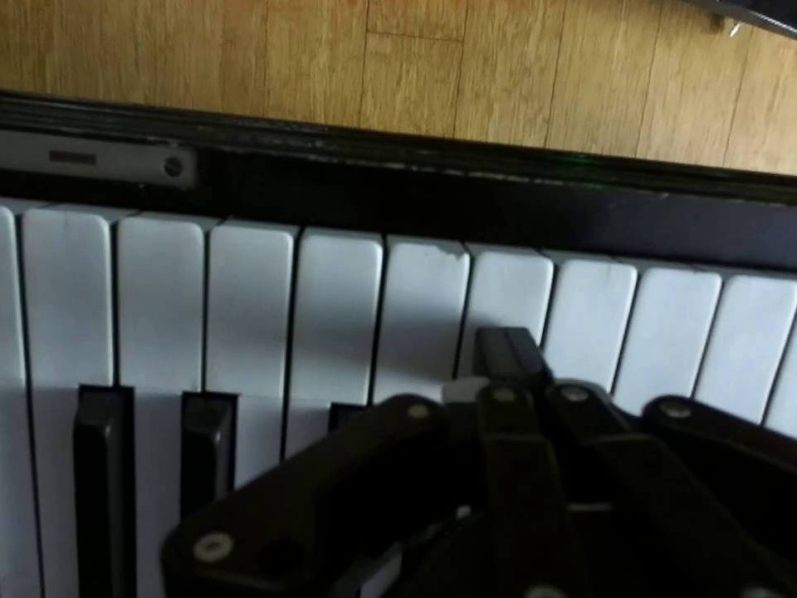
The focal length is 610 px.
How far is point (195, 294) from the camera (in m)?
0.161
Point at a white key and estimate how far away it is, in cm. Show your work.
Location: (509, 291)
Opposite edges: (468, 309), (544, 320)
Apparent size = sqrt((544 - 468)**2 + (320 - 309)**2) = 77 px
Real size ~ 2.1 cm
Depth = focal length * real size / apparent size = 610 * 2.1 / 77 = 16.6 cm
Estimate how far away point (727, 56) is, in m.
0.859
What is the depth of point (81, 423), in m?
0.159
